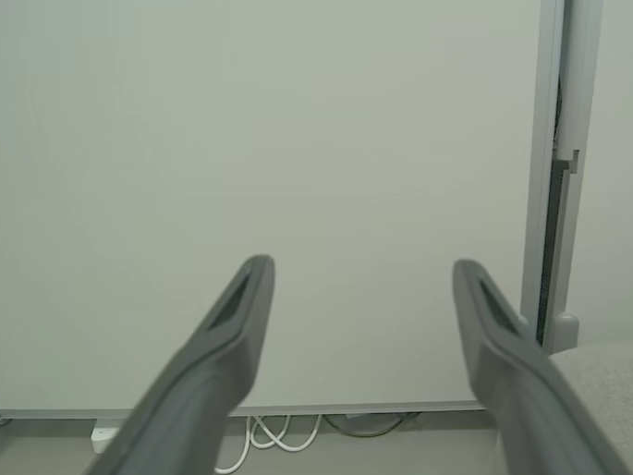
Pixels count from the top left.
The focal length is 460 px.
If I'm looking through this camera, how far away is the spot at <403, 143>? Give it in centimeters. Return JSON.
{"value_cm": 61.9}

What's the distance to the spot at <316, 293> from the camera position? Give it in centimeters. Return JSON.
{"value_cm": 71.0}

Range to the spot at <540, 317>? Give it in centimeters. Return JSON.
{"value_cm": 69.7}

